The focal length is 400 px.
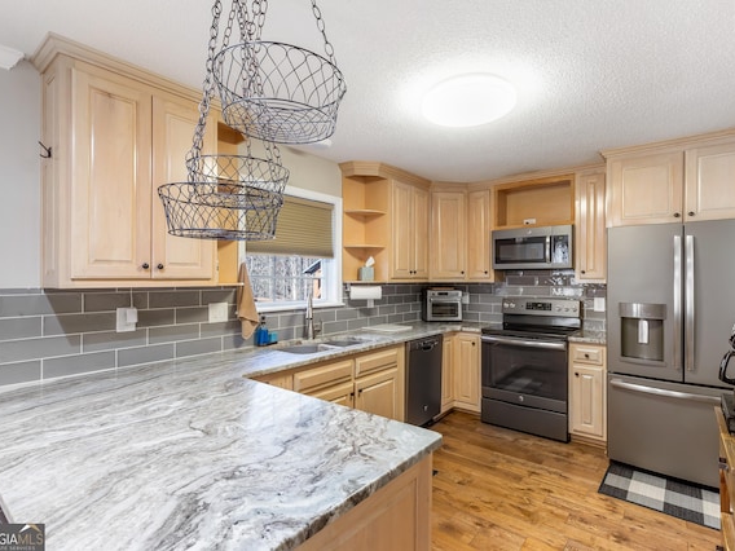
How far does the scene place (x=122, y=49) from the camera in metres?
1.74

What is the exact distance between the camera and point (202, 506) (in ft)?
2.77

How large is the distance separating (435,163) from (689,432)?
267 centimetres

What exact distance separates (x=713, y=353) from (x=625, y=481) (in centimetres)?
102

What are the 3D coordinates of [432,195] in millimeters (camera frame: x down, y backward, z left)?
(-838, -4153, -691)

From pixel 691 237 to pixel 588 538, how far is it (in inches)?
77.5

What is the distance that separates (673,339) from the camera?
2.61 metres

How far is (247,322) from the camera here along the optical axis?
257 centimetres

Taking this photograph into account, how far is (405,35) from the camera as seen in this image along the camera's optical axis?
5.30ft

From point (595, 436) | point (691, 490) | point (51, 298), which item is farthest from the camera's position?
point (595, 436)

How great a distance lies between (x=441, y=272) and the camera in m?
4.13

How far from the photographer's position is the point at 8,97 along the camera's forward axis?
179cm

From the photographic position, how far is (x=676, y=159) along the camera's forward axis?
2760 millimetres

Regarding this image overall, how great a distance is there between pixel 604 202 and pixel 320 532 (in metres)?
3.39

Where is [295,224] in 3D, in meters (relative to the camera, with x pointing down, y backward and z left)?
(-0.40, -3.08, 0.55)

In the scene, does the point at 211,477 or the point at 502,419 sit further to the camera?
the point at 502,419

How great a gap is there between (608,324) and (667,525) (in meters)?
1.28

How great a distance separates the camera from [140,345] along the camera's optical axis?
216 cm

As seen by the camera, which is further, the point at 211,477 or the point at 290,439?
the point at 290,439

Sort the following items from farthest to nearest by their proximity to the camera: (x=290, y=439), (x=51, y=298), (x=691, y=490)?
(x=691, y=490) → (x=51, y=298) → (x=290, y=439)

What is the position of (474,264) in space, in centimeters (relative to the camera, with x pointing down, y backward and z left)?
(-11, -405, -110)

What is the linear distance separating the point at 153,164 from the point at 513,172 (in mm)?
3000

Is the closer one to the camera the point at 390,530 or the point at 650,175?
the point at 390,530
